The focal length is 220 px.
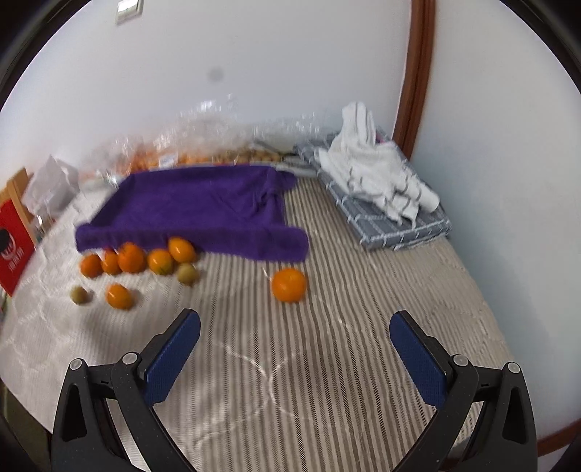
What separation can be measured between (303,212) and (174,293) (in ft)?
0.79

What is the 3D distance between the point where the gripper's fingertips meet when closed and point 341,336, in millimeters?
117

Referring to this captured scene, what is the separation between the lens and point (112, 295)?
0.19 metres

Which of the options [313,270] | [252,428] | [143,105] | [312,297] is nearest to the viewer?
[252,428]

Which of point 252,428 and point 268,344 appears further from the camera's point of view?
point 268,344

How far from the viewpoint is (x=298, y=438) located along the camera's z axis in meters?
0.14

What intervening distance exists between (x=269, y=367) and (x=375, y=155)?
1.140 ft

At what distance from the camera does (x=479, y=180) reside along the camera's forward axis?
1.105ft

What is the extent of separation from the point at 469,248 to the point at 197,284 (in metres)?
0.52

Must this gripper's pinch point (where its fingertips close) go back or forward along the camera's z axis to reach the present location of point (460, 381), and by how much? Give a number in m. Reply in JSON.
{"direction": "back", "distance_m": 0.079}

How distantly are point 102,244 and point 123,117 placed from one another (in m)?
0.43

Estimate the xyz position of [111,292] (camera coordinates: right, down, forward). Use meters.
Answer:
(-0.217, 0.055, 0.194)

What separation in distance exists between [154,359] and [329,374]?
0.17m

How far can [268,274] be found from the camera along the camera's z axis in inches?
10.81

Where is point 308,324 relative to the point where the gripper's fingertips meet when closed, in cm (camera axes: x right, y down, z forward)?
(1.3, 4.6, 10.0)

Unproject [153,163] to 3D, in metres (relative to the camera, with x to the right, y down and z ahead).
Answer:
(-0.352, -0.207, 0.448)

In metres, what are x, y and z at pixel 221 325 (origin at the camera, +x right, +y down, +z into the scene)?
(-0.077, 0.083, 0.217)

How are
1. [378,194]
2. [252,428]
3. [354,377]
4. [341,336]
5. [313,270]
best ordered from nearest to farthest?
[252,428] → [354,377] → [341,336] → [313,270] → [378,194]

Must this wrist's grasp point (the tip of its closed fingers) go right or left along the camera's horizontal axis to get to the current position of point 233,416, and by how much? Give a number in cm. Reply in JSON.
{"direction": "left", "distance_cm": 5.5}

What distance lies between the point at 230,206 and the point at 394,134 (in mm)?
536

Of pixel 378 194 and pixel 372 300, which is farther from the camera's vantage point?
pixel 378 194

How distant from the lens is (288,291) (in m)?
0.23

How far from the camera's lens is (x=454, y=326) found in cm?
22.6

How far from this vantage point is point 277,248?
0.942 ft

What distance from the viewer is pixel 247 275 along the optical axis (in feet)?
0.89

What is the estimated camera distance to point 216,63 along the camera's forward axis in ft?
1.28

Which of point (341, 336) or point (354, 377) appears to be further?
point (341, 336)
